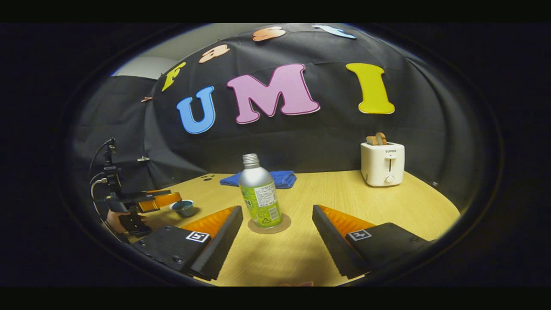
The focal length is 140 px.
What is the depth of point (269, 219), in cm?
25.1
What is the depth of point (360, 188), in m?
0.368
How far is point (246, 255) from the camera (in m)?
0.177
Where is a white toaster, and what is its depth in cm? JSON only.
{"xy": [382, 163], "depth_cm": 29.8}
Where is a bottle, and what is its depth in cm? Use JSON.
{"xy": [260, 196], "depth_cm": 23.6}
